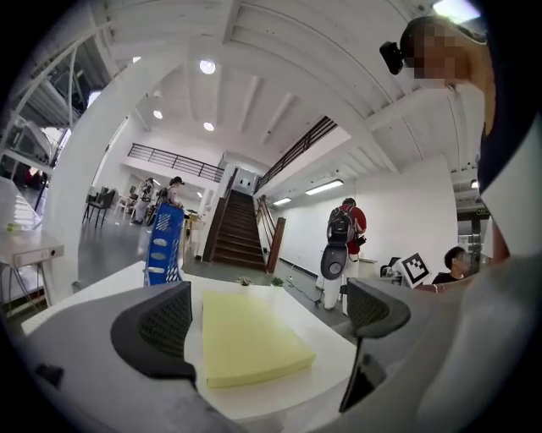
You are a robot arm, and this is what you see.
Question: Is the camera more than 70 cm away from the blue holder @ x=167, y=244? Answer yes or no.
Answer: No.

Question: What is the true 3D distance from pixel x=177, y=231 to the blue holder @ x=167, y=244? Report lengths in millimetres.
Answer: 62 mm or so.

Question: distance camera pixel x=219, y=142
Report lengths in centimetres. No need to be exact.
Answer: The depth is 636 cm.

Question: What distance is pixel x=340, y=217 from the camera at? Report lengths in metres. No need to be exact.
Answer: About 1.51 m.

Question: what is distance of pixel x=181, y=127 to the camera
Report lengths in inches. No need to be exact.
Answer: It's roughly 213 in from the lens.

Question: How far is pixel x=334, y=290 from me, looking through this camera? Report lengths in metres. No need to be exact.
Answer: Roughly 1.45 m.

